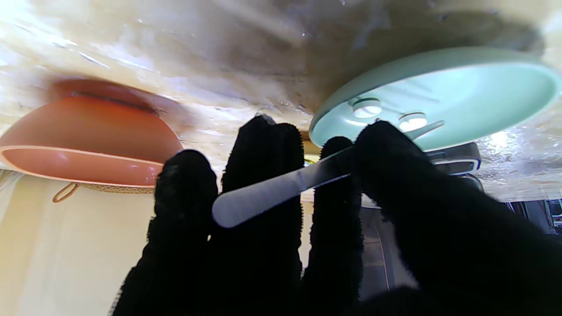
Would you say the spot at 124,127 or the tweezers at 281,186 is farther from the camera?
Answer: spot at 124,127
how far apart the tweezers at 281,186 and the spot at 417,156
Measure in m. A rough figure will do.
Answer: 0.04
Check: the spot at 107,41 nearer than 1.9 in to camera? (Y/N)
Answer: N
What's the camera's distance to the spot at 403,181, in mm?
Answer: 65
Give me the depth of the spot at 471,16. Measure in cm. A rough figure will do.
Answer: 8
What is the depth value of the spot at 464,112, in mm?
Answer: 129
